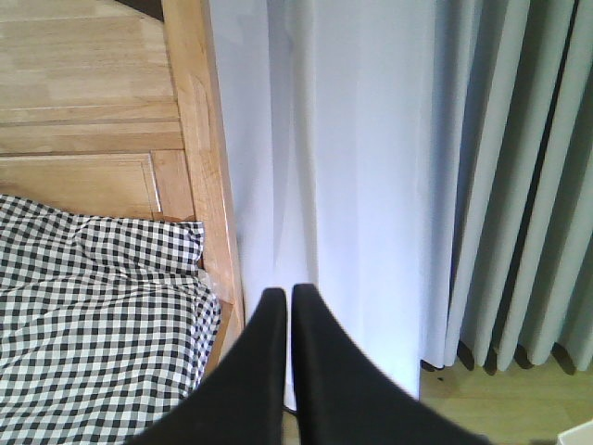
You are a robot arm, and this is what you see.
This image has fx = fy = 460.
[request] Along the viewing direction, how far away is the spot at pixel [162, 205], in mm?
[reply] 887 mm.
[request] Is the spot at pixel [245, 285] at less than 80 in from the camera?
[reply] Yes.
